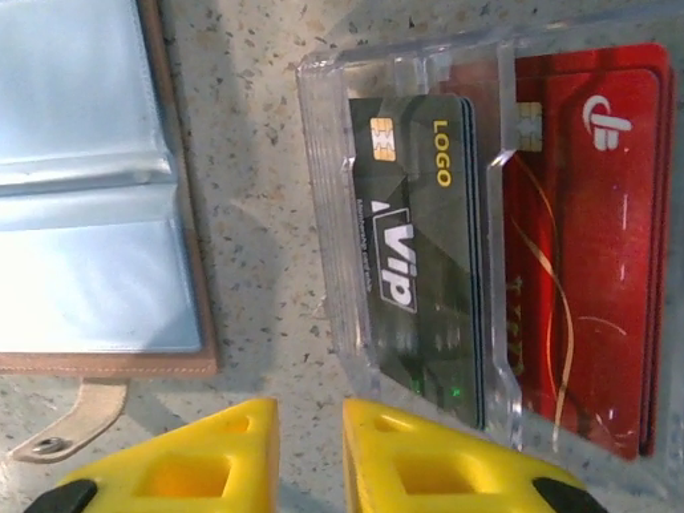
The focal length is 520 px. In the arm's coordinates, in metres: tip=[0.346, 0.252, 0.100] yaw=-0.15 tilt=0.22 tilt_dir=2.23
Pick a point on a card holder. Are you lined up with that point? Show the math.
Card holder: pixel (48, 160)
Going straight down, the gripper lands at: (349, 253)
Offset right in the image: about -0.101 m
Offset up in the image: about 0.033 m
Image right, in the arm's axes = (cos(yaw), sin(yaw)) = (cos(-0.15), sin(-0.15)) = (0.989, -0.149)
Image up, in the arm's axes = (-sin(yaw), cos(yaw)) = (0.149, 0.989)
Move = offset right * image right + offset up * image up = -0.101 * (0.989, -0.149) + 0.033 * (0.149, 0.989) = (-0.095, 0.048) m
New position = tip + move = (0.346, 0.252) + (-0.095, 0.048) = (0.251, 0.300) m
Length of the move = sqrt((-0.095)^2 + 0.048^2) = 0.106 m
Lined up (within 0.02 m)? 0.106 >= 0.02, so no
